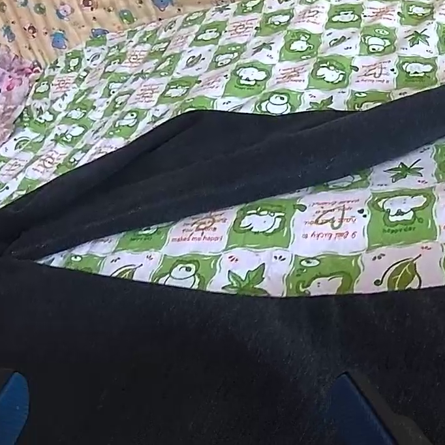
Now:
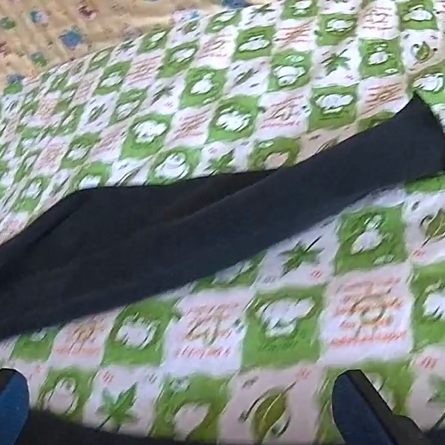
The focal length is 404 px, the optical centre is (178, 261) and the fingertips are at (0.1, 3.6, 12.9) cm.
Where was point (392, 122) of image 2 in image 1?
out of view
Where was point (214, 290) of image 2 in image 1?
[332, 191]
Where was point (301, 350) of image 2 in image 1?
[421, 231]
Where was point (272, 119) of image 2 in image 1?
[365, 76]
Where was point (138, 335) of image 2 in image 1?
[263, 223]
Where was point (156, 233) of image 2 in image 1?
[276, 143]
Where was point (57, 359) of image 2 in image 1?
[174, 247]
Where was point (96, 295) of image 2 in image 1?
[216, 191]
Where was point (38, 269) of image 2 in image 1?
[143, 178]
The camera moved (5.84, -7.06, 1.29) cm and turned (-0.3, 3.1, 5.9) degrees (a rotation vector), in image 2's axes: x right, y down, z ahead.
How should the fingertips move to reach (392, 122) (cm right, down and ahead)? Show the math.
Match in image 1: out of view, so can't triangulate
Depth ≈ 20.5 cm
Right of the camera ≈ 12.7 cm
Down from the camera ≈ -8.2 cm
From the fingertips = (right, down, depth) − fingertips = (12.7, -8.2, 20.5) − (0.1, 3.6, 12.9) = (12.6, -11.8, 7.6) cm
Is that point where the fingertips would close? no
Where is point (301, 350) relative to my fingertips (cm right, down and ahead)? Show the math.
Match in image 1: (421, 231)
Lens distortion: too large to triangulate
Depth ≈ 17.9 cm
Right of the camera ≈ 5.7 cm
Down from the camera ≈ 4.1 cm
From the fingertips = (right, down, depth) − fingertips = (5.7, 4.1, 17.9) − (0.1, 3.6, 12.9) = (5.6, 0.5, 5.0) cm
Is that point where the fingertips would close? no
